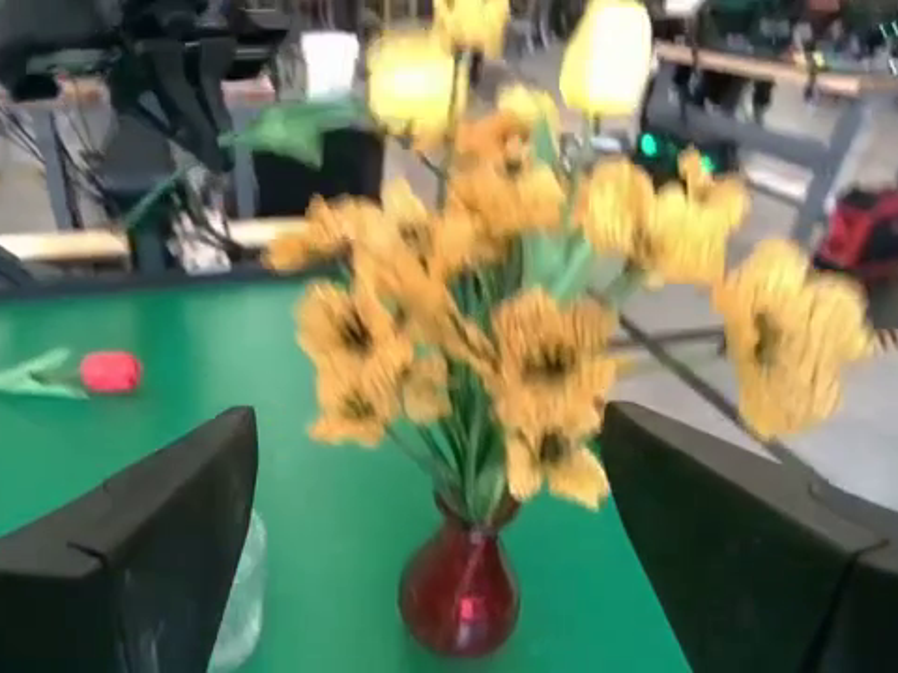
Input: Please estimate the fingertips' distance from the yellow tulip located at (608,55). [centimetres]
Output: 19.2 cm from the fingertips.
